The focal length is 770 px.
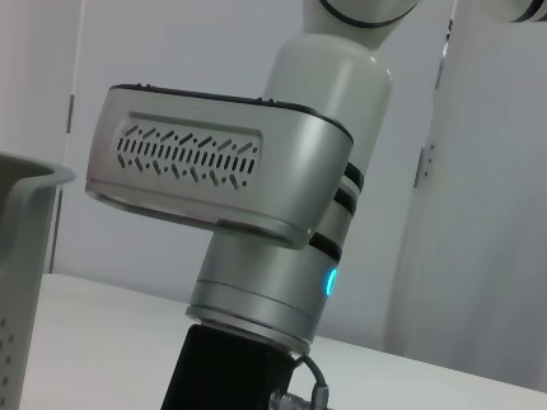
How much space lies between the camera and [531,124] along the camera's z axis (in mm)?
920

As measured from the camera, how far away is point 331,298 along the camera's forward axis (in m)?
0.851

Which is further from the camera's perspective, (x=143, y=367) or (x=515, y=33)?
(x=515, y=33)

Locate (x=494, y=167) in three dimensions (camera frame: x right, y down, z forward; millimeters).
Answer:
(252, -43, 899)

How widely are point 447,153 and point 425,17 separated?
0.146m

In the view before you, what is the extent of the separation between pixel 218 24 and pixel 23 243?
554 millimetres

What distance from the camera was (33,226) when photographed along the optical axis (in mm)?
329

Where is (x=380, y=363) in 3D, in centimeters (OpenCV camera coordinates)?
(10.7, 15.8, 77.0)

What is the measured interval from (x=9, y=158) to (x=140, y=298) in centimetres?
46.8

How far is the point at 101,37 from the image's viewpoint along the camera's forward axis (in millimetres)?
853

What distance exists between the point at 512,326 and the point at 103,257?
1.694 ft

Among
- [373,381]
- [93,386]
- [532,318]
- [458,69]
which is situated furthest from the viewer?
[532,318]

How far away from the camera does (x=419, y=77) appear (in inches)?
31.90

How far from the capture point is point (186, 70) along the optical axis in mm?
844

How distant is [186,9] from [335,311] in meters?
0.364

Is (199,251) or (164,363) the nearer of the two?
(164,363)

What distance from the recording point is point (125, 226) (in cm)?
87.9

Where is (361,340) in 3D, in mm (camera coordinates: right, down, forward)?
(98, 150, 853)

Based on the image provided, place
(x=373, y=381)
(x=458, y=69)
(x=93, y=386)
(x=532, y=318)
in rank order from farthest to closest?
(x=532, y=318) → (x=458, y=69) → (x=373, y=381) → (x=93, y=386)

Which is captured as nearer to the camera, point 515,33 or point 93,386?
point 93,386

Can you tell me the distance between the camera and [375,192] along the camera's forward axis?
0.830 metres

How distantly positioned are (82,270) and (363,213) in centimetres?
33.1

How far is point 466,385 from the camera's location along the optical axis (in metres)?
0.752
